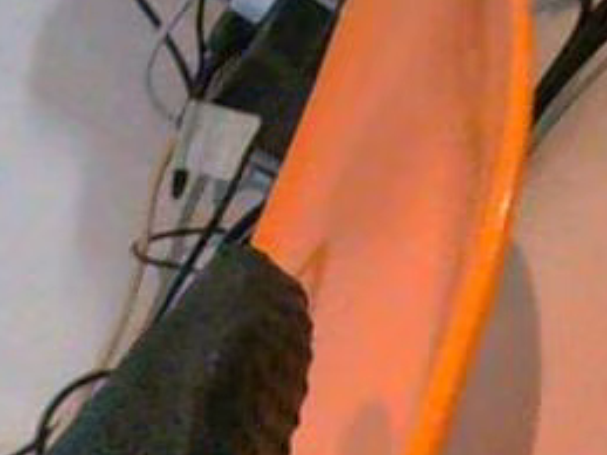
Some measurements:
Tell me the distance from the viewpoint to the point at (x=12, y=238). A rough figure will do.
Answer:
approximately 27 inches
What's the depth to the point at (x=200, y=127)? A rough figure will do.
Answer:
approximately 23 inches
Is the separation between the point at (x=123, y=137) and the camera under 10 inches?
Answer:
no
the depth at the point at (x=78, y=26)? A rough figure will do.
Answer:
approximately 29 inches
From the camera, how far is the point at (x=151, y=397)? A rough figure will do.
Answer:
approximately 3 inches
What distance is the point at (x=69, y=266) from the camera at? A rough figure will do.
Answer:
approximately 28 inches
